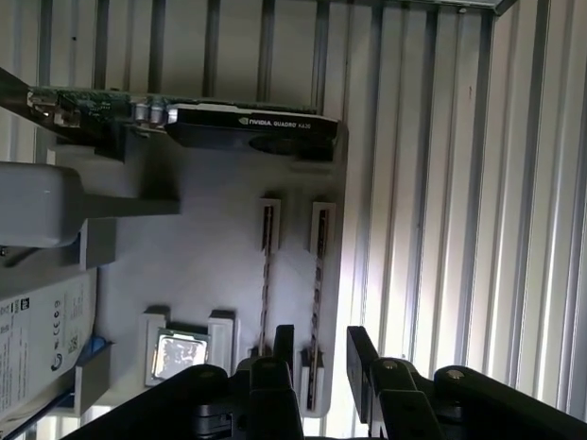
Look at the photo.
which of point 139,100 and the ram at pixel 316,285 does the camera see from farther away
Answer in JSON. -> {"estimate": "ram at pixel 316,285"}
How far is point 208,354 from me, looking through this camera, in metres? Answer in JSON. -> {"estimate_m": 0.26}
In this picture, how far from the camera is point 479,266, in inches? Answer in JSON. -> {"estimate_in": 11}
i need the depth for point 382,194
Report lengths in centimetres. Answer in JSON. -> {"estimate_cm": 27}
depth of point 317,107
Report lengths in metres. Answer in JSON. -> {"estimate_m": 0.27}
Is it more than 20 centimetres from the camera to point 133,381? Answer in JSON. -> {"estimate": true}
